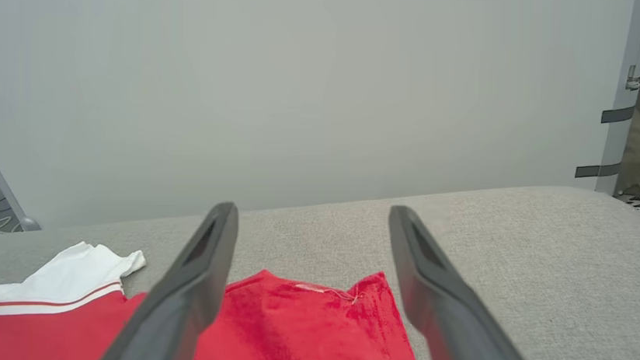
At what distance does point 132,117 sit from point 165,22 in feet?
0.633

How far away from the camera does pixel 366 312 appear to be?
0.305 metres

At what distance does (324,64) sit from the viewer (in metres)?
0.603

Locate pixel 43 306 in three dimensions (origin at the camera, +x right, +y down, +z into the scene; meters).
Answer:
(-0.273, 0.125, 0.357)

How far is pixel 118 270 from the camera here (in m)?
0.390

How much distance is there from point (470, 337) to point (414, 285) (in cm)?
1.7

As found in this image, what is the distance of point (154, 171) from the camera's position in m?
0.746

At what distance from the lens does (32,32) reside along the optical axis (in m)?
0.633

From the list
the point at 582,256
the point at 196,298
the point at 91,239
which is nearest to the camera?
the point at 196,298

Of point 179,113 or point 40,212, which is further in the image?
point 40,212

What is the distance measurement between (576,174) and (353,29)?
435 millimetres

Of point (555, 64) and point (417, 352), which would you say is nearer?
point (417, 352)

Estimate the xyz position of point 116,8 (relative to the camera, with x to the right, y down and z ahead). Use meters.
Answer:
(-0.331, -0.279, 0.598)

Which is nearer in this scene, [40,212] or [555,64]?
[555,64]

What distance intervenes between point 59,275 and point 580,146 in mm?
748

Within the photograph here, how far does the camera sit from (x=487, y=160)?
25.53 inches

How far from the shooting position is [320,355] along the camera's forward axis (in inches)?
10.74

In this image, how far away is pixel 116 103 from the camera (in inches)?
26.88

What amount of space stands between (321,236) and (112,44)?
50.6cm

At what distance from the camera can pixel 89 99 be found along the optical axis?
0.685 meters

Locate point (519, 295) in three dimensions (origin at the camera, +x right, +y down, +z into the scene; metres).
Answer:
(0.163, 0.095, 0.320)

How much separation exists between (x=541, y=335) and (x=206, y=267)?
28.9cm

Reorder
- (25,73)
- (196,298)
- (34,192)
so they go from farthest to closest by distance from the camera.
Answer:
(34,192), (25,73), (196,298)
